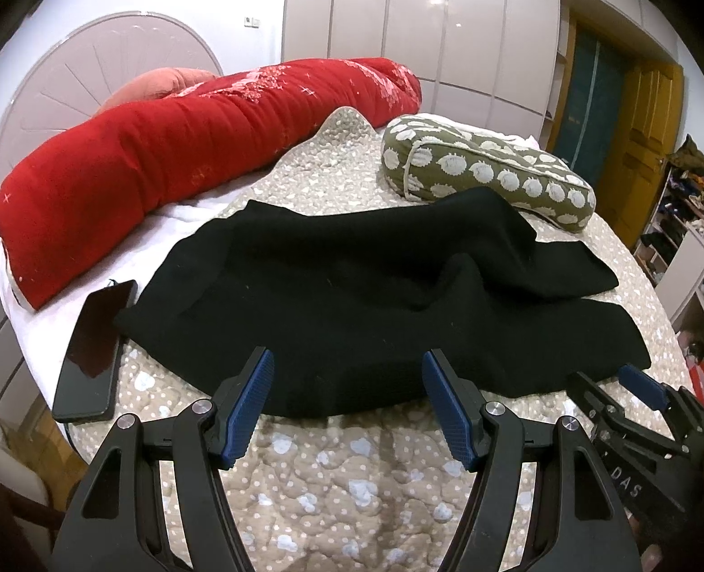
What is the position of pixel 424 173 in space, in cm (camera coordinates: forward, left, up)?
(36.5, -10.4, 16.0)

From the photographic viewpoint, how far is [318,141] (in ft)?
1.621

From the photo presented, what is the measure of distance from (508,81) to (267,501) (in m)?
2.297

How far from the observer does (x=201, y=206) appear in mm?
355

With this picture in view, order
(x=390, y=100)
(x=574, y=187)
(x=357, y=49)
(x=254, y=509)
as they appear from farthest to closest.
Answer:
(x=357, y=49) > (x=390, y=100) > (x=574, y=187) > (x=254, y=509)

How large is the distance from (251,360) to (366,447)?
0.095 meters

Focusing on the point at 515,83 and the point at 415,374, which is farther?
the point at 515,83

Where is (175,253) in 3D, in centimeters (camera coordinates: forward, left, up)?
(23.8, 17.7, 3.3)

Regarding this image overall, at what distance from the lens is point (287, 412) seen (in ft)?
0.505

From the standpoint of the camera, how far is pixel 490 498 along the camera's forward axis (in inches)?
1.70

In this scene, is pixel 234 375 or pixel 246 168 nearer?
pixel 234 375

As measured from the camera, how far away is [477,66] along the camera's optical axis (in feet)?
4.421

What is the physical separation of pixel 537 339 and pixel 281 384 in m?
0.217

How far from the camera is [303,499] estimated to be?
0.122 m

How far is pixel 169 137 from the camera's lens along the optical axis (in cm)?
26.2

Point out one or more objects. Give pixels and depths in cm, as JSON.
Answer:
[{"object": "rumpled black knit pants", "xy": [373, 308], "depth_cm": 21.9}]

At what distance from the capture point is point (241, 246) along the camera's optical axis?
248mm

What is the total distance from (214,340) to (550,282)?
333 mm
